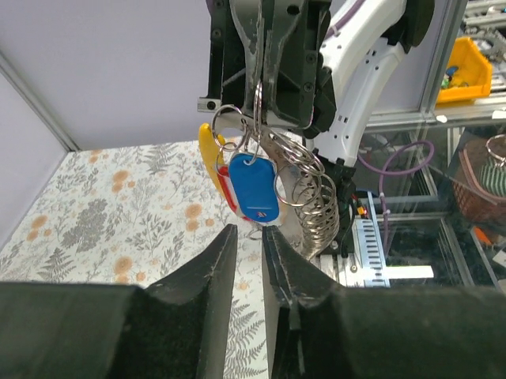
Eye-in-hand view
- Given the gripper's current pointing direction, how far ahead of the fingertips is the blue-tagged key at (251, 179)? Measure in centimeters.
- 1.4 centimeters
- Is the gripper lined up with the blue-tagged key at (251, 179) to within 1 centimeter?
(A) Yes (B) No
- B
